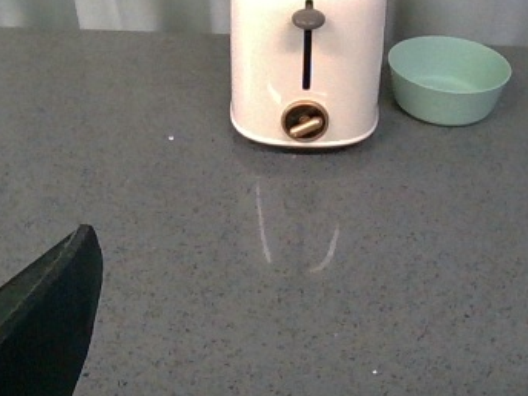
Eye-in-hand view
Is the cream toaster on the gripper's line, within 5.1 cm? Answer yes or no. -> no
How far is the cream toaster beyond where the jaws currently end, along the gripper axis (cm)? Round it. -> 35
